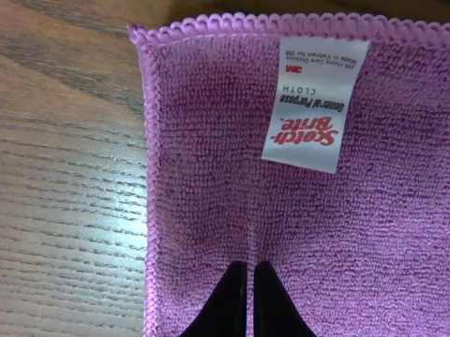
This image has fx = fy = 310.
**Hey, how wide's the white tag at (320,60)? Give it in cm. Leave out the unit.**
2.1

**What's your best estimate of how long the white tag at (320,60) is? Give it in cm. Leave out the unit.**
3.7

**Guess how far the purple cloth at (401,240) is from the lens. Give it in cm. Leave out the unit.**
10.3

